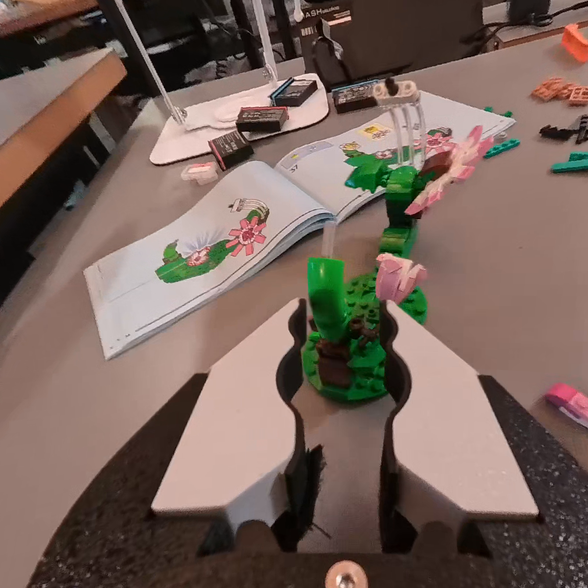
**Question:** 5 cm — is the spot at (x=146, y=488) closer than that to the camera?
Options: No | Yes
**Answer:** No

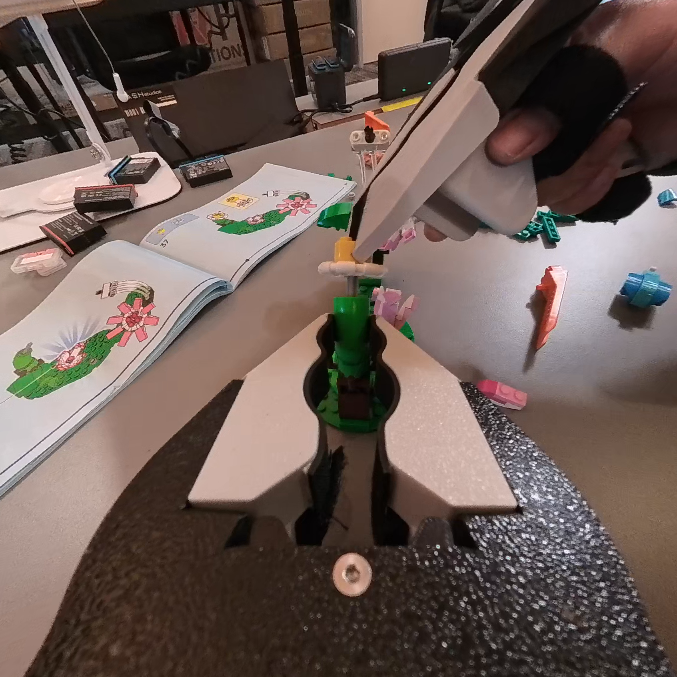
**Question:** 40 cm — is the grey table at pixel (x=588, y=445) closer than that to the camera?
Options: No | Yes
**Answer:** Yes

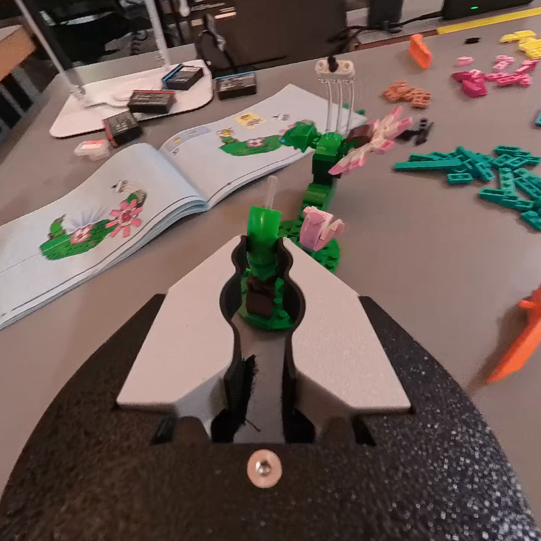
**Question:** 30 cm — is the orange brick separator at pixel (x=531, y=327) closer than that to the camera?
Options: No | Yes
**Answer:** Yes

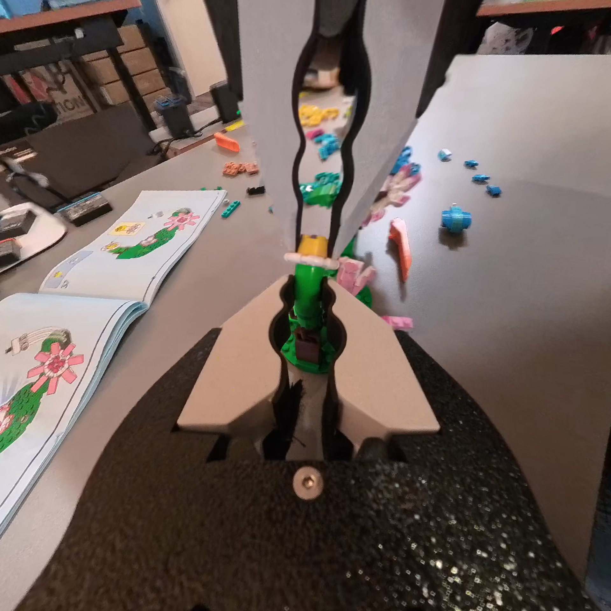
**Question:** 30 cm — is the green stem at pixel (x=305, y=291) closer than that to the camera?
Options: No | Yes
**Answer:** Yes

